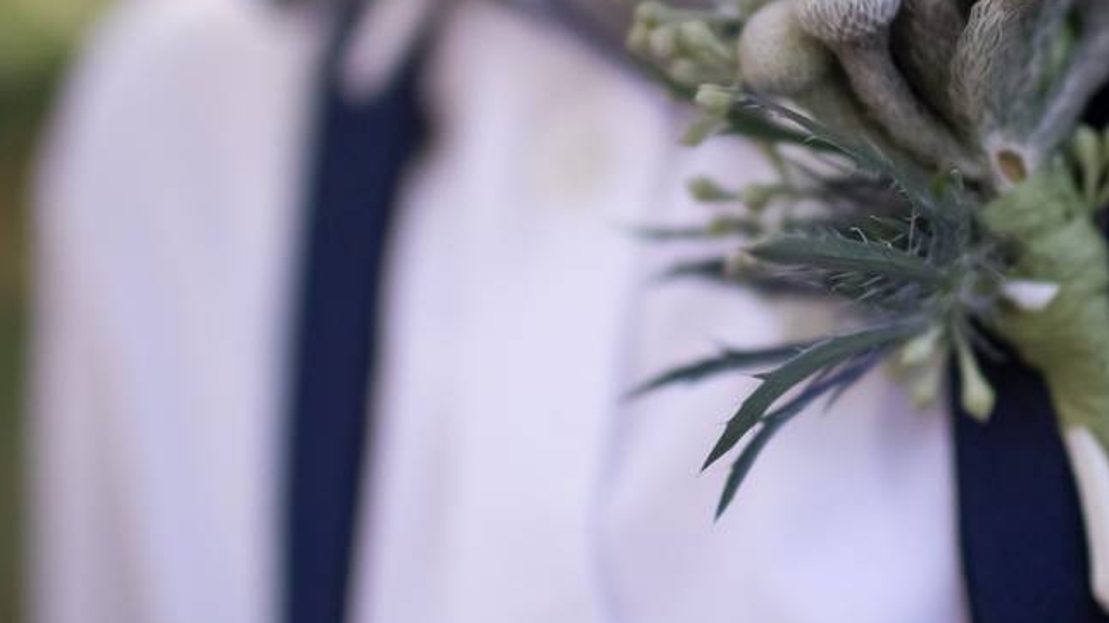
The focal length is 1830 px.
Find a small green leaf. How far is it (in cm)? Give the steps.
Position in the image: (801, 373)
Endpoints: (704, 459), (914, 321)
Apparent size = √((914 − 704)² + (459 − 321)²) = 251 px
Physical size ≈ 3.1 cm
Distance = focal length × physical size / apparent size = 1830 × 3.1 / 251 = 22.6 cm
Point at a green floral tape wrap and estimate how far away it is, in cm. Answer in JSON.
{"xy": [1073, 309], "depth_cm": 24.5}
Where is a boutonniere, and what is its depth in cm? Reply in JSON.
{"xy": [928, 156], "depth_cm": 24.1}
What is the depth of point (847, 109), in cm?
23.8
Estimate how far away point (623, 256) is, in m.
0.314
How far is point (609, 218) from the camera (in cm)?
31.7
